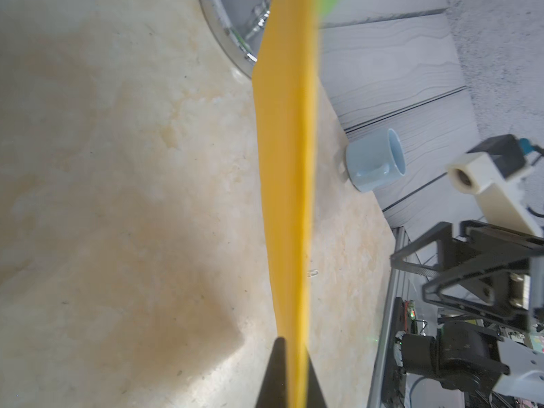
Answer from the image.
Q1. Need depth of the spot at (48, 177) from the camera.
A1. 147 millimeters.

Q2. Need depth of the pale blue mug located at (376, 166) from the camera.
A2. 405 millimeters.

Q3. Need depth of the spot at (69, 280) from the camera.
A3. 141 millimeters.

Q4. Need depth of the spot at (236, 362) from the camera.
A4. 199 millimeters.

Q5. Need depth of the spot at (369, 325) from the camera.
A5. 378 millimeters.

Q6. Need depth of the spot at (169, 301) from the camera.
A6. 175 millimeters.

